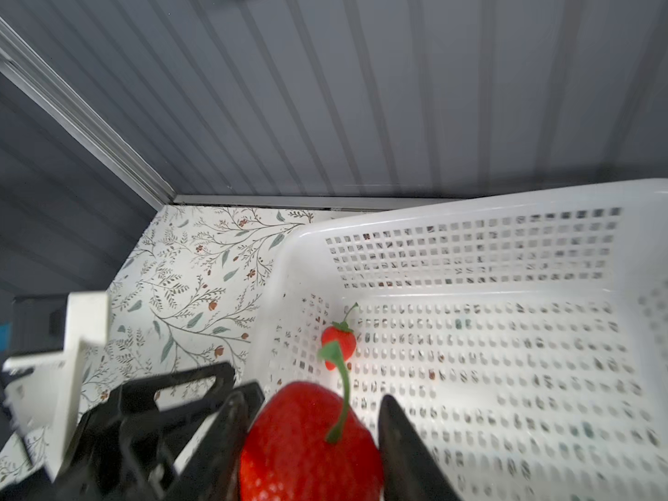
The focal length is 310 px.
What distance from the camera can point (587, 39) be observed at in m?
0.248

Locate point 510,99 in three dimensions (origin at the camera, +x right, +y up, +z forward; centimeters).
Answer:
(16.8, 13.6, 30.4)

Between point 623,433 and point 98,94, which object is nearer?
point 623,433

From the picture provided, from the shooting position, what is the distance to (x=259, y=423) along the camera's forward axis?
0.259 feet

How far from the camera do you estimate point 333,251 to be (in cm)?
33.7

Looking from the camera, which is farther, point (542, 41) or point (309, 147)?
point (309, 147)

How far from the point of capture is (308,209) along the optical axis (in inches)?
21.02

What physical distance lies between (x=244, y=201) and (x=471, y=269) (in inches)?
17.01

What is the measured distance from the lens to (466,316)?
337 millimetres

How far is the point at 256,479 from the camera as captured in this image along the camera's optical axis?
0.071m

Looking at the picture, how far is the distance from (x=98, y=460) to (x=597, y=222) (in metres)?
0.360

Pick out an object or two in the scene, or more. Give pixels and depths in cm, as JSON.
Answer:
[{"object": "glossy red strawberry", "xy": [309, 457], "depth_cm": 7.3}, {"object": "white perforated plastic basket", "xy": [509, 253], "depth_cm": 29.5}]

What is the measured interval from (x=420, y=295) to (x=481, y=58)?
8.96 inches

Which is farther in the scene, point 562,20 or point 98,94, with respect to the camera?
point 98,94

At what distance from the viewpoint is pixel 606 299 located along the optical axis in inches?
11.91

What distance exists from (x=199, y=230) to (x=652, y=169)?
2.061ft

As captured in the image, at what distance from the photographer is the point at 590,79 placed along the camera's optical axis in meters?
0.271

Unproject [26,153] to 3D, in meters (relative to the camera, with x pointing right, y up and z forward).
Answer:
(-0.506, 0.149, 0.471)
